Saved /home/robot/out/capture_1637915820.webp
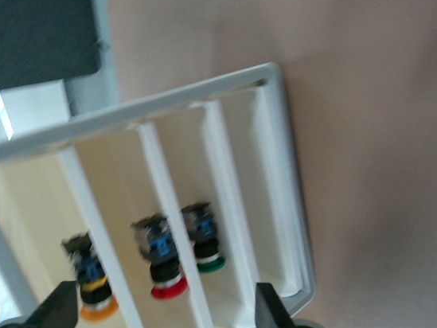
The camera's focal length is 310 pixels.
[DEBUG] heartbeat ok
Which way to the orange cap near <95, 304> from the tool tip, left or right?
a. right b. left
b
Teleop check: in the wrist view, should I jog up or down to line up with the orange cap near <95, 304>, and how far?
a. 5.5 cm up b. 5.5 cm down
b
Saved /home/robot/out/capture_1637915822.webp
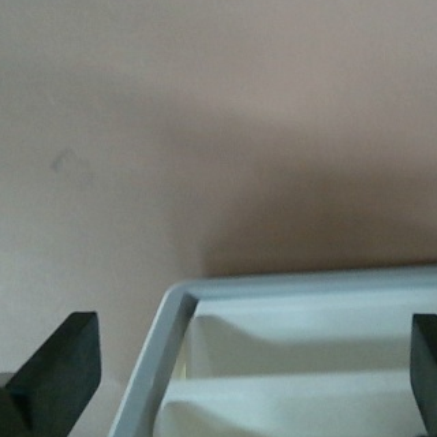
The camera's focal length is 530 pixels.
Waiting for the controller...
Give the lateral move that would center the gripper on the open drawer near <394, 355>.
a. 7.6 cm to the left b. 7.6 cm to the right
b
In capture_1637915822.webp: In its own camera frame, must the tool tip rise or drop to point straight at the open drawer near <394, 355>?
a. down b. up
a
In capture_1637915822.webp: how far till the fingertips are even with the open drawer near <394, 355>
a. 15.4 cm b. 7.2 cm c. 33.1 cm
a
